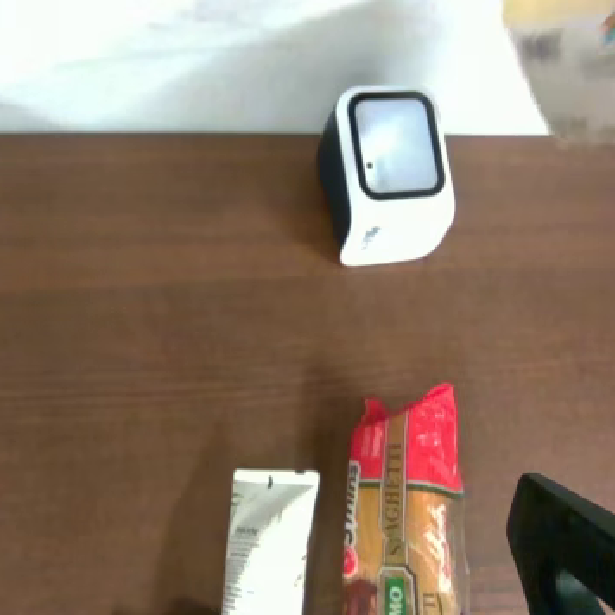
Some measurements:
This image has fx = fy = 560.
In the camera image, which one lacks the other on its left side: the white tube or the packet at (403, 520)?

the white tube

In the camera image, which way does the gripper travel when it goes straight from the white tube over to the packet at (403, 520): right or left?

right

